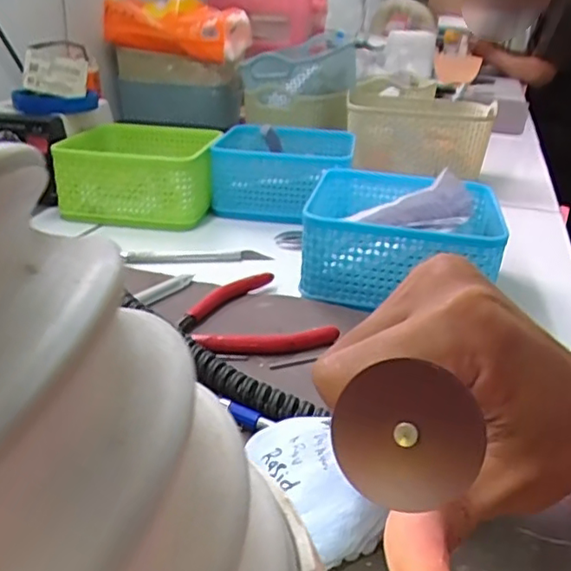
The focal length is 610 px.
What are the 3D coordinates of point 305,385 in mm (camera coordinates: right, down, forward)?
(11, 55, 333)

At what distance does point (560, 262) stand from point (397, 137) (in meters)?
0.247

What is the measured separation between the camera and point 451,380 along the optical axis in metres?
0.130

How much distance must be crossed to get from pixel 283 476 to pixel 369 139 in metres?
0.550

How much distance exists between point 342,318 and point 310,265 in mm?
42

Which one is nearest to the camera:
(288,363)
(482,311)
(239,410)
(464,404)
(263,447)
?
(464,404)

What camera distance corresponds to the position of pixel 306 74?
2.289ft

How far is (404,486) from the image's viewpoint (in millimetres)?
131

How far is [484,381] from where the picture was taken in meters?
0.171

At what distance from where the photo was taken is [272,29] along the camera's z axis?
40.67 inches

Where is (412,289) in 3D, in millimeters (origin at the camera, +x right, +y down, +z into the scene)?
(41, 1, 196)

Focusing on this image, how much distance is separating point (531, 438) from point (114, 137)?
52.6cm

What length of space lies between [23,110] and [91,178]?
106 millimetres

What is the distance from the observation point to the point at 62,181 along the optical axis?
51.7 centimetres

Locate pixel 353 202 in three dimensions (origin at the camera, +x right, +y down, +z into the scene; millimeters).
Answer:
(56, -69, 501)

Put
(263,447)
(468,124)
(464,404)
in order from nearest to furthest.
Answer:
(464,404) < (263,447) < (468,124)

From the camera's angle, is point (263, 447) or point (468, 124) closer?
point (263, 447)

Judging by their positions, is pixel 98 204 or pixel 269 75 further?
pixel 269 75

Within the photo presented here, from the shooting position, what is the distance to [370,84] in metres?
0.806

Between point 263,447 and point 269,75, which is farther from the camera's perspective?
point 269,75

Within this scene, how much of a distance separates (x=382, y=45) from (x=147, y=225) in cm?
129.1

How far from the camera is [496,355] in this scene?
0.171m

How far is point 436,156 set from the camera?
0.686m
